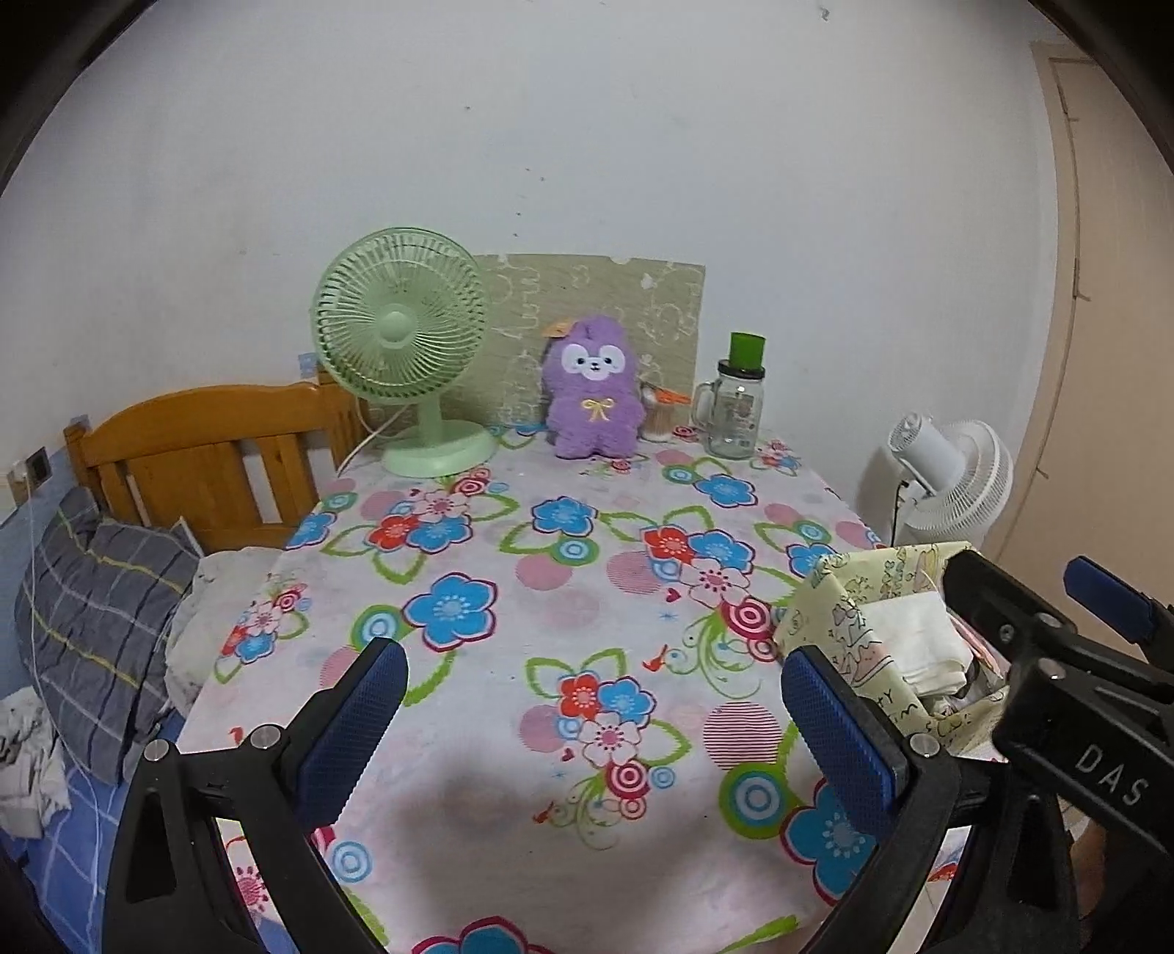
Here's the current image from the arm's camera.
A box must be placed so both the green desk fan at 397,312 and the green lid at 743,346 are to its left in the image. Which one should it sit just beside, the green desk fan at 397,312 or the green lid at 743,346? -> the green lid
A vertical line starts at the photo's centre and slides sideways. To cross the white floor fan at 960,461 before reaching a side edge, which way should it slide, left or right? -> right
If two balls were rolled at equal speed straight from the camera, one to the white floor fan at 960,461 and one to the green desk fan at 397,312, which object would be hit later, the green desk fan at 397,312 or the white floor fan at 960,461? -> the white floor fan
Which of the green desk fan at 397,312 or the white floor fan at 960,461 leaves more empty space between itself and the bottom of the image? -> the green desk fan
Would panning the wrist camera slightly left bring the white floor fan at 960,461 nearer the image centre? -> no
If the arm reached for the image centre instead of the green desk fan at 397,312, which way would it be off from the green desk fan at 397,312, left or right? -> right
